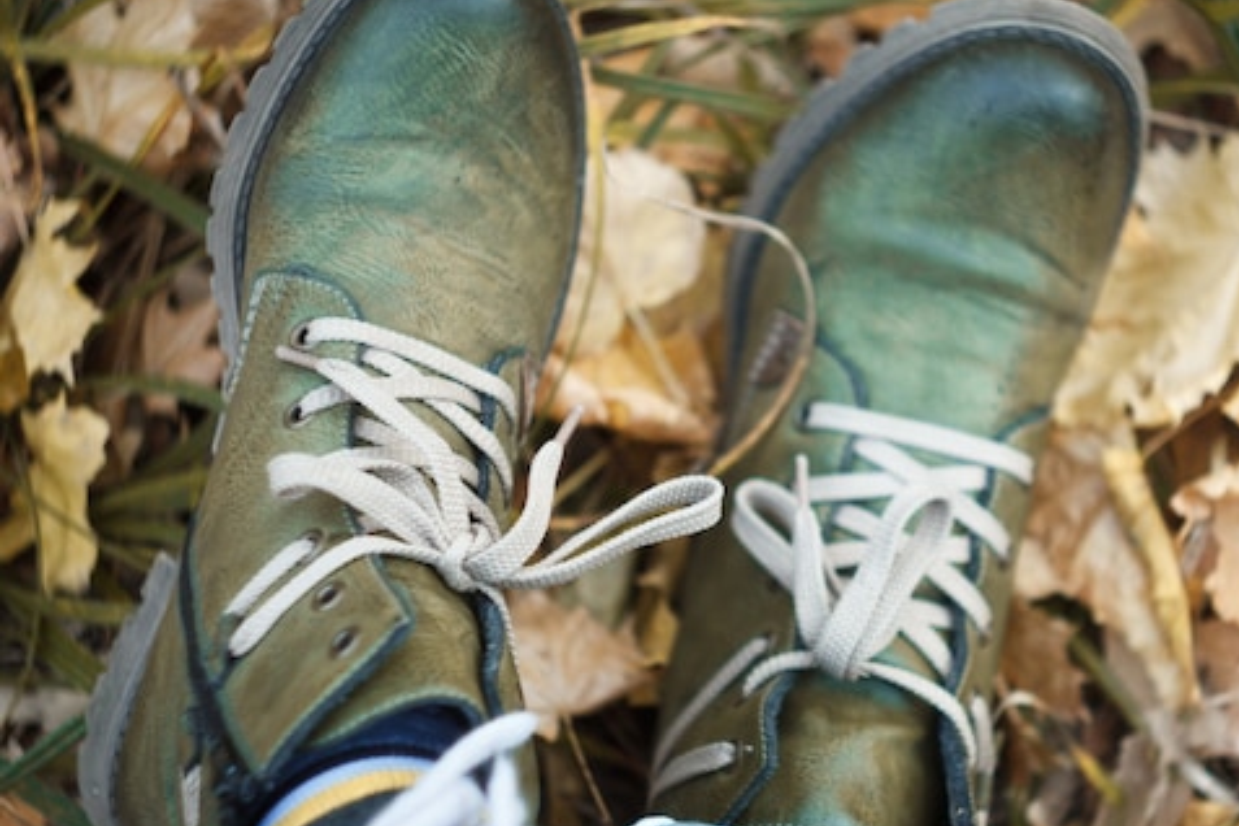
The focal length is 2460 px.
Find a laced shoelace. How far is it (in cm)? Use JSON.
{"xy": [437, 479], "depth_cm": 63.3}
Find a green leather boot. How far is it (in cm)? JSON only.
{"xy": [894, 445], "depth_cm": 72.8}
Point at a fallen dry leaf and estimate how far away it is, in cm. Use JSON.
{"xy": [1193, 294], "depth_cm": 74.8}
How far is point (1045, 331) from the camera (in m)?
0.744
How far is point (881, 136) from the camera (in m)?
0.737
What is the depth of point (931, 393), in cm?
73.5
